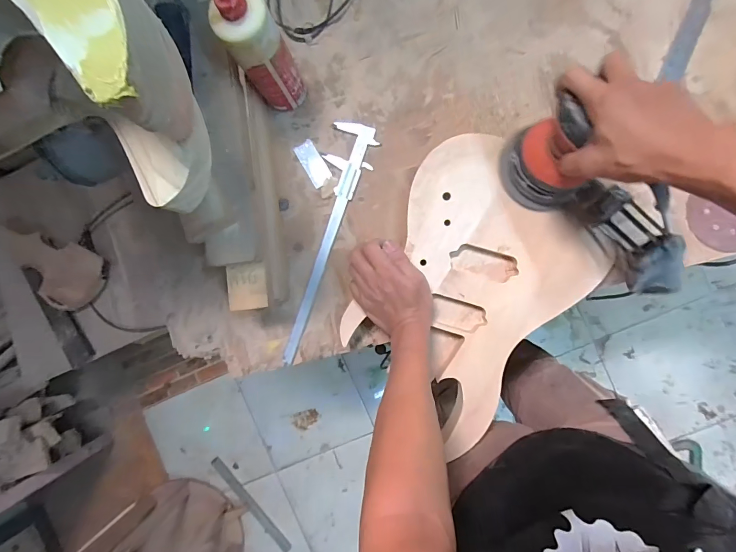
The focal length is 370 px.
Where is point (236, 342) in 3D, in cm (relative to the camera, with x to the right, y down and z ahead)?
(-21.5, 10.9, 59.6)

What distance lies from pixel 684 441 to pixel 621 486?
122.1 centimetres

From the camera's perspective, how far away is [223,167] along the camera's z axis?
0.470 m

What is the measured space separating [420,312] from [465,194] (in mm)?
177

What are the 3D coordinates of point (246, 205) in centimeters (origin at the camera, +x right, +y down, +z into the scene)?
(-16.3, -9.4, 48.7)

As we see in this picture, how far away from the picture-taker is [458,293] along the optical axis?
20.30 inches

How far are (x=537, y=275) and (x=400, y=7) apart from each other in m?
0.453

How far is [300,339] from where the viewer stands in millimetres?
589

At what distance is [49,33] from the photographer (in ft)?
0.573

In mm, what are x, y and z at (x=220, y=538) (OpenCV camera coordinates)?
(-522, 931, 1297)

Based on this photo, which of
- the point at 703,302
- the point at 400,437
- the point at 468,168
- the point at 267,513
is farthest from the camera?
the point at 267,513

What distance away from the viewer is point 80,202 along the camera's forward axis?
1.013 m

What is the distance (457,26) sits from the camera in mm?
549

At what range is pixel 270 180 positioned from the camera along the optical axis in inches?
22.11

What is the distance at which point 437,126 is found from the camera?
563 mm

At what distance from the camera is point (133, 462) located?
63.97 inches

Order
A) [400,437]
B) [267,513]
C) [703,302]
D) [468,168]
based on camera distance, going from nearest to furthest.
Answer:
[400,437], [468,168], [703,302], [267,513]

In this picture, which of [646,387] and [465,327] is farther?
[646,387]

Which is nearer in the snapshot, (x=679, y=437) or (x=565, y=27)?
(x=565, y=27)

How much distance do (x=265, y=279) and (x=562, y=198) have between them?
0.408 meters

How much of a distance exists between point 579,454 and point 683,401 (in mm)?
1160

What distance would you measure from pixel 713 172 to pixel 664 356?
122.7 cm
